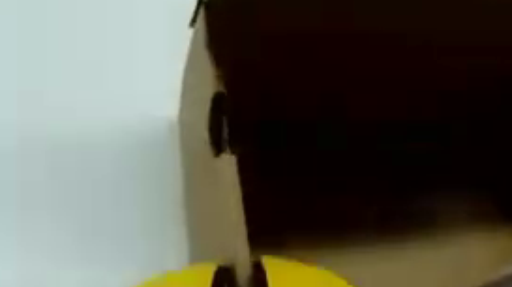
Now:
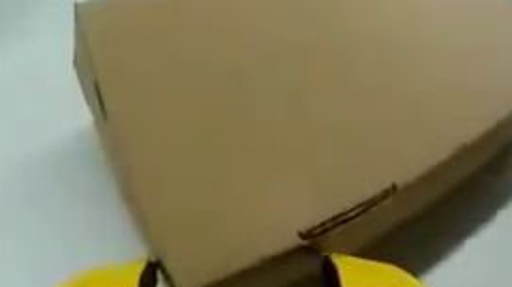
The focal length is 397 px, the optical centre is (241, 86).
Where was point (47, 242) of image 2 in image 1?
[114, 92]
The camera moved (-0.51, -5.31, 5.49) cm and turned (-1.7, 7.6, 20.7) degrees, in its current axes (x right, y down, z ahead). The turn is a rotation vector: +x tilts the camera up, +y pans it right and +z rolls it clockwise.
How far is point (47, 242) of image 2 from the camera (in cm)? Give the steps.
Match in image 1: (114, 92)
Lens distortion: too large to triangulate
Depth by eye ~ 18.7 cm
